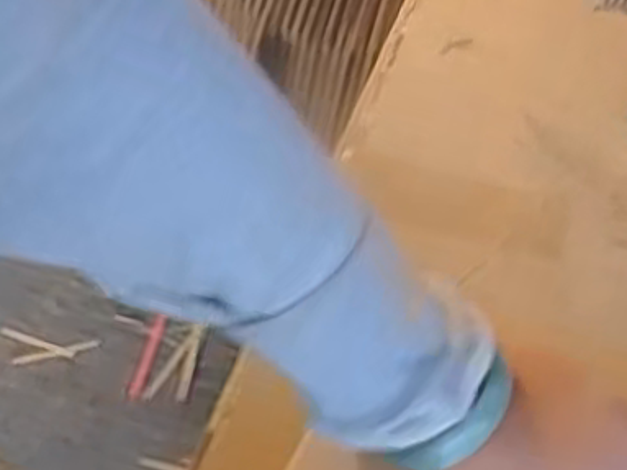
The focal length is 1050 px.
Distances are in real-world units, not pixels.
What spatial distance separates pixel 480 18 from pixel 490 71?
0.041 m

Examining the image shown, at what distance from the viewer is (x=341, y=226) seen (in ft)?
1.102

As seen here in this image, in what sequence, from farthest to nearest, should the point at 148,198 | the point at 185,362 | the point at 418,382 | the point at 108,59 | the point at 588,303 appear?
the point at 185,362 > the point at 588,303 > the point at 418,382 > the point at 148,198 > the point at 108,59

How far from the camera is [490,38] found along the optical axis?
68.4cm

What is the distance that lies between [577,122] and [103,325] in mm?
952

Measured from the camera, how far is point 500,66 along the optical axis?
2.210ft

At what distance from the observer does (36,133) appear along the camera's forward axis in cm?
27.7

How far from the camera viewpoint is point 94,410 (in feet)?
4.699

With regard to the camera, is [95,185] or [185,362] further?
[185,362]

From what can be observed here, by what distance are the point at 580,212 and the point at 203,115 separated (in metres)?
0.364

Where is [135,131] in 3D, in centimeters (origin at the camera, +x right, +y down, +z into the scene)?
(-4.9, -2.9, 29.2)

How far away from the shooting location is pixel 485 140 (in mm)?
644

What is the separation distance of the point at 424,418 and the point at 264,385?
234mm

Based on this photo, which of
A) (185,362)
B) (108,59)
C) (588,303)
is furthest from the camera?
(185,362)

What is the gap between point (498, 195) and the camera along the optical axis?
62.6 centimetres

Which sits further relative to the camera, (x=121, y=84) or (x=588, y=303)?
(x=588, y=303)

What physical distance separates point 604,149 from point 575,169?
23 millimetres

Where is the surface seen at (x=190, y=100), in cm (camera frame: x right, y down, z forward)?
(-3.5, -3.9, 30.0)

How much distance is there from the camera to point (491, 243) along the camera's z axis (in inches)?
24.26

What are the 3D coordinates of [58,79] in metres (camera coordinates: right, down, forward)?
(-0.065, -0.040, 0.270)

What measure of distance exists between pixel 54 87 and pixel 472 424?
195mm

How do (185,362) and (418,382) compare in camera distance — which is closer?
(418,382)

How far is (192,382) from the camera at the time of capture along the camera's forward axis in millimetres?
1424
